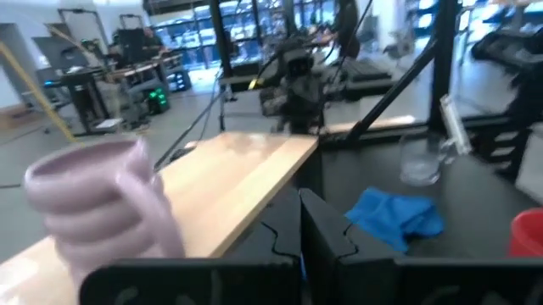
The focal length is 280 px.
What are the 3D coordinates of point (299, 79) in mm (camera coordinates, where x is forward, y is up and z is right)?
(545, 151, 50)

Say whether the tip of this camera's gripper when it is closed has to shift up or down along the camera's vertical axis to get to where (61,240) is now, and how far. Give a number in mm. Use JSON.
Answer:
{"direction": "down", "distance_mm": 41}

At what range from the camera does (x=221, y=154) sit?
0.446 m

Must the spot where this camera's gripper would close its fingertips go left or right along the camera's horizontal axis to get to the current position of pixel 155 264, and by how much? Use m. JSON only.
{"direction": "left", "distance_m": 0.025}

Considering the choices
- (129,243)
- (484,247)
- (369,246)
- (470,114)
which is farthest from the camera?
(470,114)

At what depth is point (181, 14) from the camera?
4.819m

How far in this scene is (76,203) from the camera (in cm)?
18.0

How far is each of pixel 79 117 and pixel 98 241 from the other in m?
4.956

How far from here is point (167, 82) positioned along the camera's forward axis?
17.018 ft

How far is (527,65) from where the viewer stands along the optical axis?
26.79 inches

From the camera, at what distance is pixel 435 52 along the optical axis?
0.647 m

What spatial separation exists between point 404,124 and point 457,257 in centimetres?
46.9

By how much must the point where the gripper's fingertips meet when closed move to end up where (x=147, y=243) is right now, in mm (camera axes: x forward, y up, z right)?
(96, -48, -106)

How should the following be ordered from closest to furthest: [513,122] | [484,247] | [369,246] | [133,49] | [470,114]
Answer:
[369,246] < [484,247] < [513,122] < [470,114] < [133,49]

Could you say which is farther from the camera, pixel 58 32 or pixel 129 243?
pixel 58 32

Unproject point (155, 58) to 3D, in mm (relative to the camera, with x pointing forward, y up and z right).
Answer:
(4829, 1722, -2089)

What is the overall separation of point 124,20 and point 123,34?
32.1cm

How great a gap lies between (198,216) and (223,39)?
103.0cm

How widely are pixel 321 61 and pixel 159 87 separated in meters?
5.168

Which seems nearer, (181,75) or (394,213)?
(394,213)

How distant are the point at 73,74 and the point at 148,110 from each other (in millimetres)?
1438

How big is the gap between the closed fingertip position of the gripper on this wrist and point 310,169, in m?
0.554

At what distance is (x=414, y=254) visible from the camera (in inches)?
15.29

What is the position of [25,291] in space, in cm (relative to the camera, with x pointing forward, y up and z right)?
(23.3, -11.7, -21.3)

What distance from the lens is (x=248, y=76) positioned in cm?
118.5

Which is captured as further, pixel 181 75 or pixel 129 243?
pixel 181 75

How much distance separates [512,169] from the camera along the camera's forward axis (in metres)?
0.750
